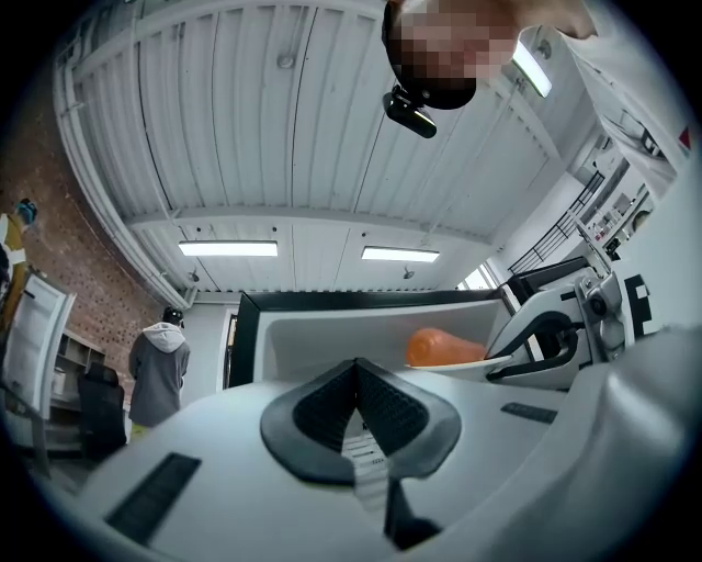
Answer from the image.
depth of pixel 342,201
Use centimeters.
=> 178cm
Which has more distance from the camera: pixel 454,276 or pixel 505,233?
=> pixel 454,276
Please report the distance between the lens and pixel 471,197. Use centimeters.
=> 189cm
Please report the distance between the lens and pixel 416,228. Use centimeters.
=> 210cm
